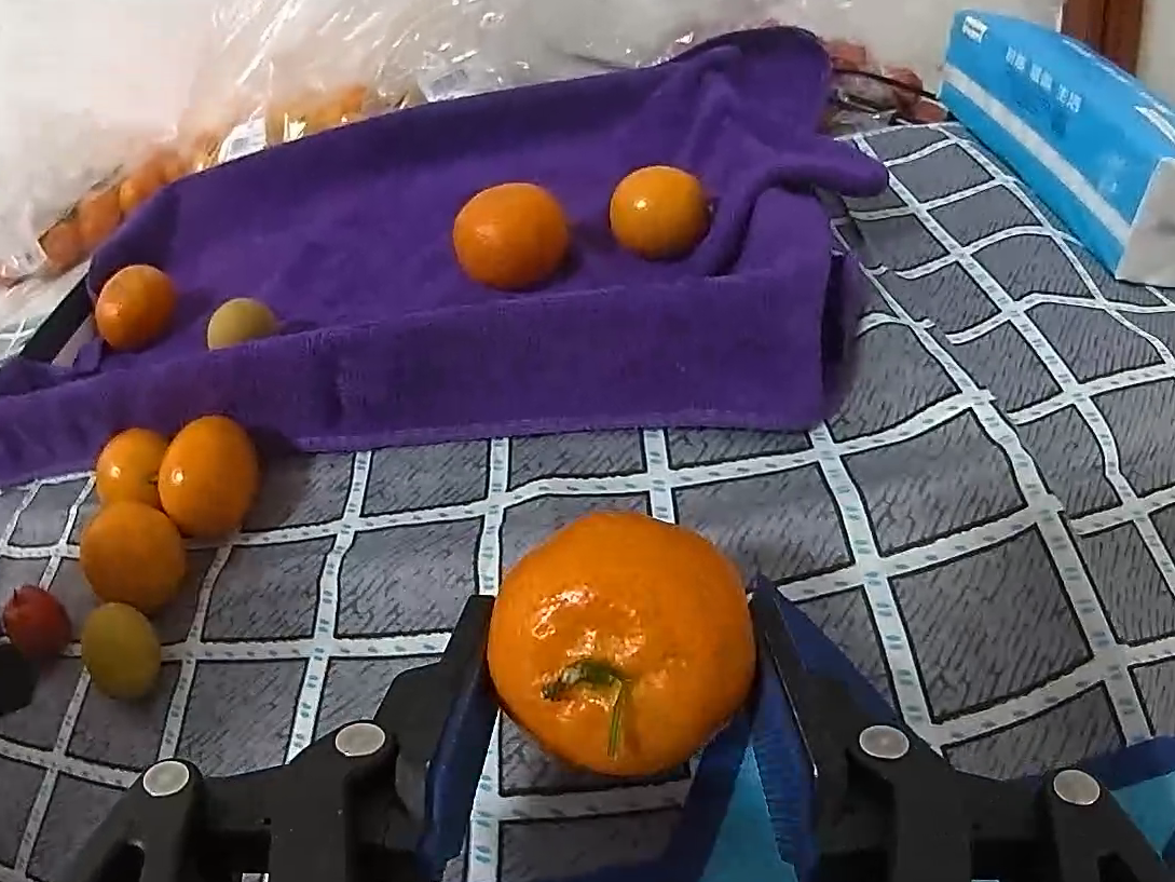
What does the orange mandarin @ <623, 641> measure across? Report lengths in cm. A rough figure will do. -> 4 cm or so.
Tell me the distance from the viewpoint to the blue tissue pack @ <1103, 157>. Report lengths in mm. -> Roughly 176 mm.
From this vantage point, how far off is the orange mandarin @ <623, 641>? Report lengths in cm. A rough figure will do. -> 9 cm.
